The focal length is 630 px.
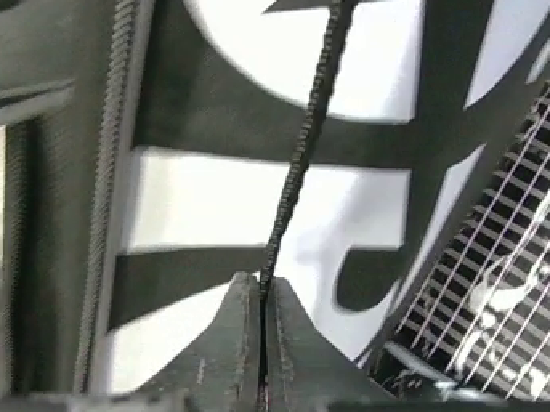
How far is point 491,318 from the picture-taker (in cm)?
27.3

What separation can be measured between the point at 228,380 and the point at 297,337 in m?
0.020

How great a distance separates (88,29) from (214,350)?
62mm

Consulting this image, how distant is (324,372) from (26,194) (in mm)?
84

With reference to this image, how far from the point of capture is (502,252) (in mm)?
270

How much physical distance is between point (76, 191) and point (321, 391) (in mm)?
77

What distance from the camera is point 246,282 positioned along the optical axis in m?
0.134

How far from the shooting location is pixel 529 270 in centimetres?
26.3

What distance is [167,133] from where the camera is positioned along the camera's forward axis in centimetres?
13.1

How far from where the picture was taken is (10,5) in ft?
0.365

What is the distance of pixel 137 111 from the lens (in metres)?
0.124

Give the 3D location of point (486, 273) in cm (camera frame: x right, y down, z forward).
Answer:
(9.3, 3.0, 27.5)

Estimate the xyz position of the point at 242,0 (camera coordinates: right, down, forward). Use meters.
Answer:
(-0.006, -0.038, 0.117)

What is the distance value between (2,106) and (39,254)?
1.59 inches

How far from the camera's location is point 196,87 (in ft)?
0.412

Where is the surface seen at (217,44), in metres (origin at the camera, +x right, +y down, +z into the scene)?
(-0.011, -0.031, 0.121)

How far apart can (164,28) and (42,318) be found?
0.088 m

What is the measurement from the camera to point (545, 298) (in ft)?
0.849
